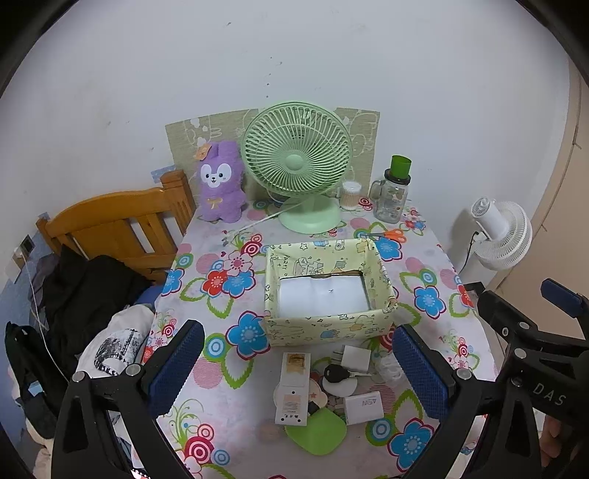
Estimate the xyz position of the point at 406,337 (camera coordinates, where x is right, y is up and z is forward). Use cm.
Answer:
(5.2, -3.8, 9.3)

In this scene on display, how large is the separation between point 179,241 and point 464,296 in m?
0.915

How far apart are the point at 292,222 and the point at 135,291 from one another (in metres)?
0.729

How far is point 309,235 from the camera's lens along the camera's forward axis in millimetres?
568

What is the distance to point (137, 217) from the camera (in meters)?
0.644

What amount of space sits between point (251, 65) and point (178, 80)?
19.7cm

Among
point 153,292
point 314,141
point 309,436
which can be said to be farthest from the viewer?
point 153,292

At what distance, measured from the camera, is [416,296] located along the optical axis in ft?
1.408

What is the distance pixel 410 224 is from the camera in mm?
598

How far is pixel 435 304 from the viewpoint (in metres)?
0.411

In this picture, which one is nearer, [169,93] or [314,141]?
[314,141]

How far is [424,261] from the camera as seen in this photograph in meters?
0.497

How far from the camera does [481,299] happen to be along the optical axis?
111mm

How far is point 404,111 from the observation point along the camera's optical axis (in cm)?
49.1

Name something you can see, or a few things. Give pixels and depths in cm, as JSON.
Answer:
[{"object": "black key", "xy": [336, 372], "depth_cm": 31.3}, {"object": "table", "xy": [434, 265], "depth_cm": 48.7}, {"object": "open yellow patterned box", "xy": [327, 325], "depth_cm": 31.1}, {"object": "white charger block", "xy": [364, 403], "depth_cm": 27.4}, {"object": "green flat case", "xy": [316, 431], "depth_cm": 26.2}, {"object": "long white remote", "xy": [292, 386], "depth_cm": 29.3}]

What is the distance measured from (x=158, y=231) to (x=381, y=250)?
72.1 centimetres

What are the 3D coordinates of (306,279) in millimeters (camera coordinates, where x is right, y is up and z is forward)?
(20, -45, 458)

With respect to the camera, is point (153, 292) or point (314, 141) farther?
point (153, 292)
